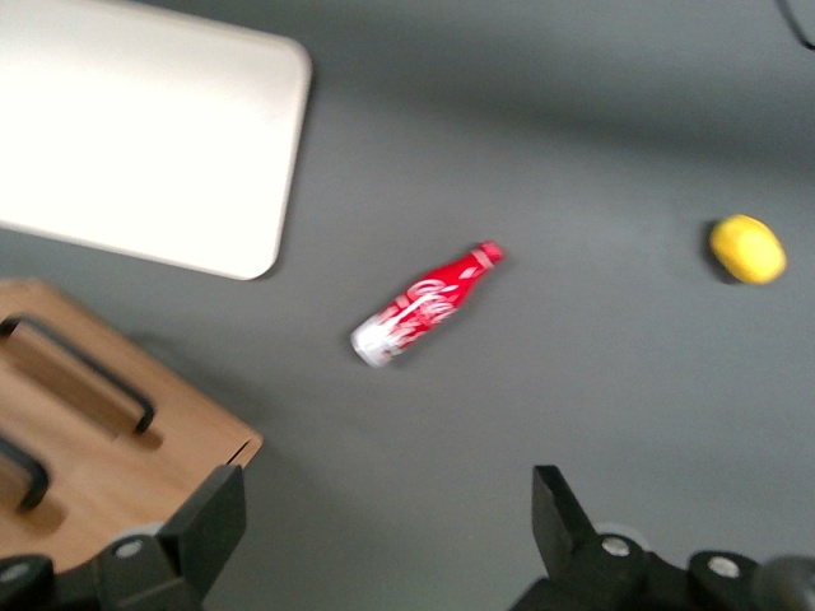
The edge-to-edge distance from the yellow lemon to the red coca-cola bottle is 8.7 inches.
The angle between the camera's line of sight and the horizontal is 80°.
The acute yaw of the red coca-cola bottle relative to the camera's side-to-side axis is 38°.
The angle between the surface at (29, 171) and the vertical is 90°.
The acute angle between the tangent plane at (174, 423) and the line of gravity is 3°.
